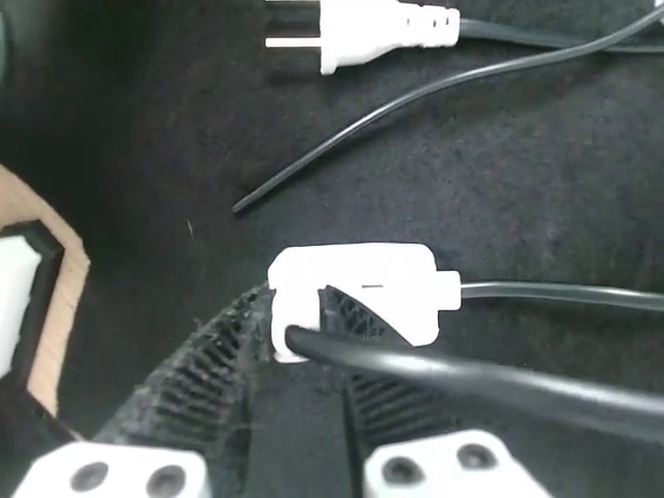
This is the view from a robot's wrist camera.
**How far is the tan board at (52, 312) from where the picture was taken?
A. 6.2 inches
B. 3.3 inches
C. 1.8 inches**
A

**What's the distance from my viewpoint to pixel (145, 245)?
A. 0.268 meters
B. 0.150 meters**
B

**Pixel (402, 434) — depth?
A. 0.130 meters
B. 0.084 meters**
B

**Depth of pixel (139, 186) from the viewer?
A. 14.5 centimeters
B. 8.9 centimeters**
A

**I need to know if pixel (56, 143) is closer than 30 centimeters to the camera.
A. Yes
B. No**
A

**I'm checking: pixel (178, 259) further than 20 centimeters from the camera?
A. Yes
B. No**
B

